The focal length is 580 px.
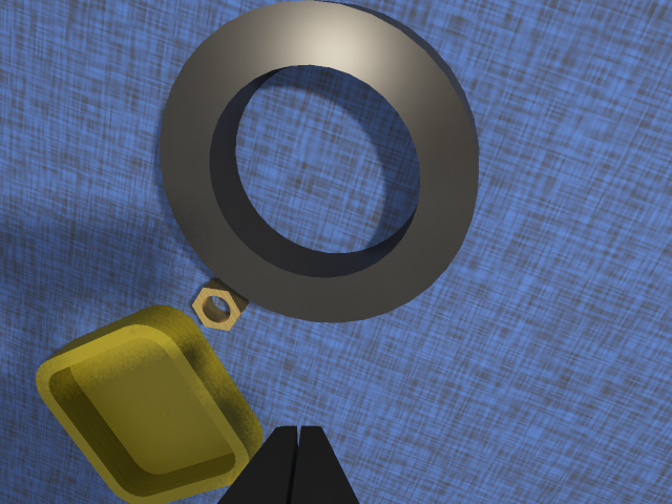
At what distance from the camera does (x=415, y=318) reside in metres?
0.242

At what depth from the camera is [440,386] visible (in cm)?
25.2

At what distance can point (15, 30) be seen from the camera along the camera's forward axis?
0.236 metres

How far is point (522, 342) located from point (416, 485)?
0.093 metres

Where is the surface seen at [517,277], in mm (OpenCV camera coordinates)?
(71, 10, 224)

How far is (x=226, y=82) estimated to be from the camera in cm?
19.8

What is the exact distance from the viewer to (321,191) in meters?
0.230

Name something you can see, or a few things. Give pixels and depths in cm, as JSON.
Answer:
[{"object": "nut", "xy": [215, 313], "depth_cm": 25.9}, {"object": "tray", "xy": [151, 407], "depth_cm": 29.2}]

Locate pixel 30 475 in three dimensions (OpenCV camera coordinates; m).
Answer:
(-0.172, 0.126, 0.337)

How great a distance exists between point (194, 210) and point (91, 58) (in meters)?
0.075

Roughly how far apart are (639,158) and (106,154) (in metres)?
0.207

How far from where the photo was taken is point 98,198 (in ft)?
0.841

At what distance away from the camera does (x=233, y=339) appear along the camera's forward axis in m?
0.268

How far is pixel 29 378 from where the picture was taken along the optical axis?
1.011 ft

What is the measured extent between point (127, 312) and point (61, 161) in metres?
0.073

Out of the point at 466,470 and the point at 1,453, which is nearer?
the point at 466,470

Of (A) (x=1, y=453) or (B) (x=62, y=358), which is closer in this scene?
(B) (x=62, y=358)
